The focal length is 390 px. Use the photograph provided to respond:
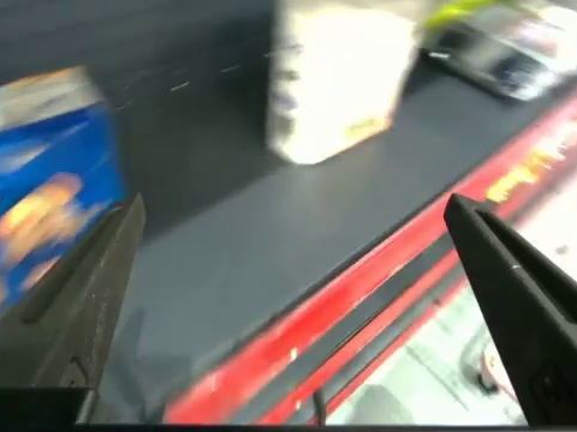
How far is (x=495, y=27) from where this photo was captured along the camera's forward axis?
61.9cm

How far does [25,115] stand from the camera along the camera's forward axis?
0.215 metres

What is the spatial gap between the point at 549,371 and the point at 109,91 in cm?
43.8

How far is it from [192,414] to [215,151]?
0.269m

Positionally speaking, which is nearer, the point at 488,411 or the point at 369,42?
the point at 369,42

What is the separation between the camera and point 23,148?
8.32 inches

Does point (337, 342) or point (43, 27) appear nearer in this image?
point (43, 27)

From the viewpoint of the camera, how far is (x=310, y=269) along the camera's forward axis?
34.3 centimetres

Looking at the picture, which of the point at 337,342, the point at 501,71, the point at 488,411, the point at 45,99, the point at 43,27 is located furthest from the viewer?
the point at 488,411

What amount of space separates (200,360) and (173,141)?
256 millimetres

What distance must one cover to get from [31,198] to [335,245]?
24.3cm

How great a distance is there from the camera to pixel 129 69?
0.408 m

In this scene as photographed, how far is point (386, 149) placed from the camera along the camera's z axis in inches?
18.40

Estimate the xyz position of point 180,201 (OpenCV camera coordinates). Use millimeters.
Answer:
(-106, -15, 383)

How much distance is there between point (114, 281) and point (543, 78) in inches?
24.47

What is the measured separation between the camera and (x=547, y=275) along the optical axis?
0.316 feet

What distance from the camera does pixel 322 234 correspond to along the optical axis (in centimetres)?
37.2

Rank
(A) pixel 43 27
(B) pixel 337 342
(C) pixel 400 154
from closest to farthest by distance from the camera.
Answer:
1. (A) pixel 43 27
2. (C) pixel 400 154
3. (B) pixel 337 342

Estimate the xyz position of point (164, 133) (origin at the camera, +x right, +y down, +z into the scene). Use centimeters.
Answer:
(-14.2, -9.4, 44.3)

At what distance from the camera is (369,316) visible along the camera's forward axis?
780mm

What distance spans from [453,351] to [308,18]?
1324mm

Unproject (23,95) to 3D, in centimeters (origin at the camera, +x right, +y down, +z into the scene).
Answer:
(-15.8, -7.2, 22.6)

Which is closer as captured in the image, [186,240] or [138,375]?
[138,375]
